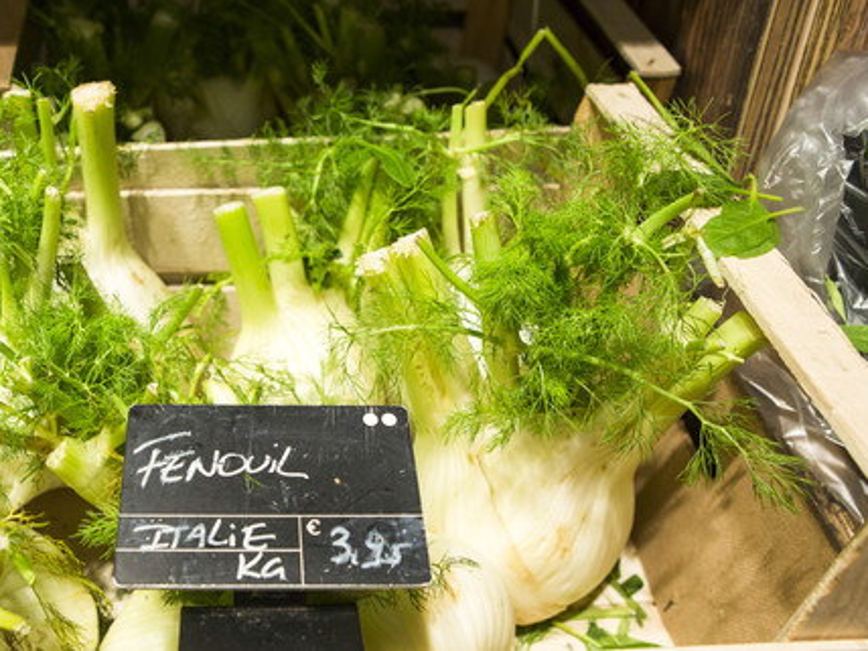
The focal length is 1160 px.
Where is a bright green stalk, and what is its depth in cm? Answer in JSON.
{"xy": [108, 209], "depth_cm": 68.7}
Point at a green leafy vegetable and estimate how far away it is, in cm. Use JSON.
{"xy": [745, 228], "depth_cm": 58.6}
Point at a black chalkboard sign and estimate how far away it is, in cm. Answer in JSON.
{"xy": [268, 499], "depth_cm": 52.1}
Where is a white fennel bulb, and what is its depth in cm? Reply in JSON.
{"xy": [278, 315], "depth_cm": 66.7}
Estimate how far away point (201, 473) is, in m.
0.529
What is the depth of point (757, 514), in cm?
63.4
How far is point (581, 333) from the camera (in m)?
0.564
